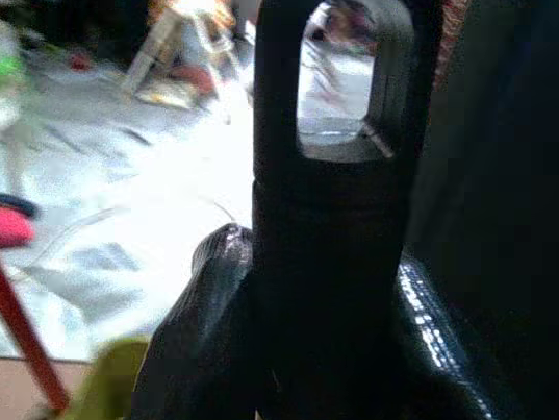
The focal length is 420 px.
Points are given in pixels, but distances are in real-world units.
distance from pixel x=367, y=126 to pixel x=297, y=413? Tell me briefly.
Pixel x=367, y=126 and pixel x=297, y=413 sit about 50mm from each other.
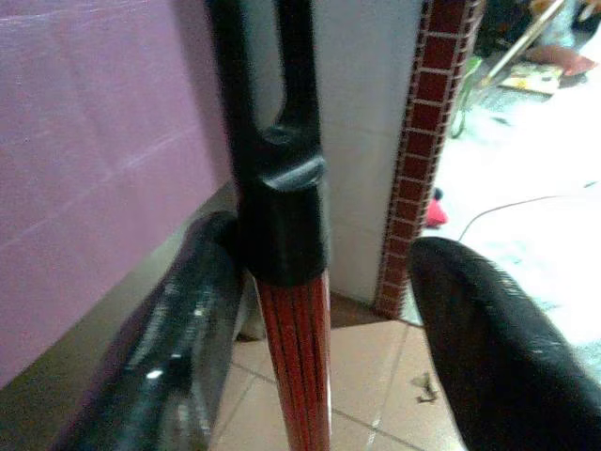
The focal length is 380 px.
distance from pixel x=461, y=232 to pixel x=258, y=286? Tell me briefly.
Pixel x=461, y=232 and pixel x=258, y=286 sit about 1263mm from each other.
